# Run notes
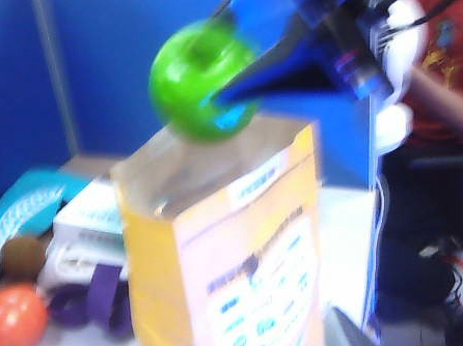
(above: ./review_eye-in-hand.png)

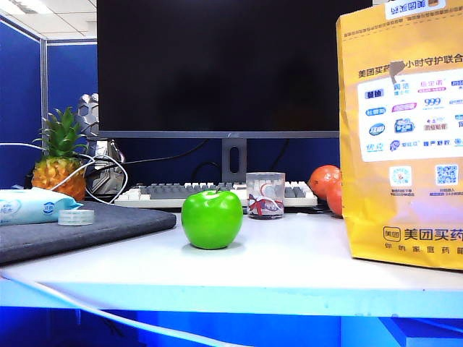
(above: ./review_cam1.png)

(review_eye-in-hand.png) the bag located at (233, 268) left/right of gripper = right
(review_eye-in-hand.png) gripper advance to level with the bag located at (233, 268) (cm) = 16.9
